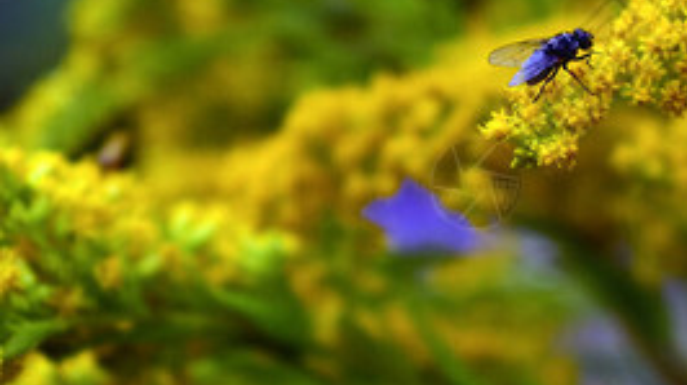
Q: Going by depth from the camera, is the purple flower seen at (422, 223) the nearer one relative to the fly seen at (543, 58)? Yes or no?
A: no
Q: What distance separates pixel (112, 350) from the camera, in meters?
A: about 0.139 meters
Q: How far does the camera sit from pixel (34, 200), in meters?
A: about 0.132 meters
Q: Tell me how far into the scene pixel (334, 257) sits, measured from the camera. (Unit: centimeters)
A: about 16.0 centimeters
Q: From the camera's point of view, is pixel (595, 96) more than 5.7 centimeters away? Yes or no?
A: yes
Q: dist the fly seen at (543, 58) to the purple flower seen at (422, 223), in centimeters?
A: about 6.2 centimeters
